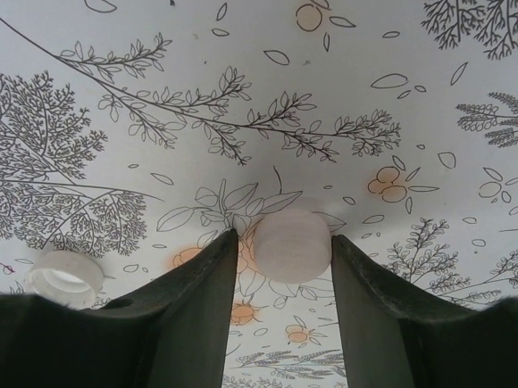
1. How far sideways must you move the gripper to be aligned with the white bottle cap?
Right by 0.3 cm
2. How far does the camera sit from the white bottle cap?
~14.1 cm
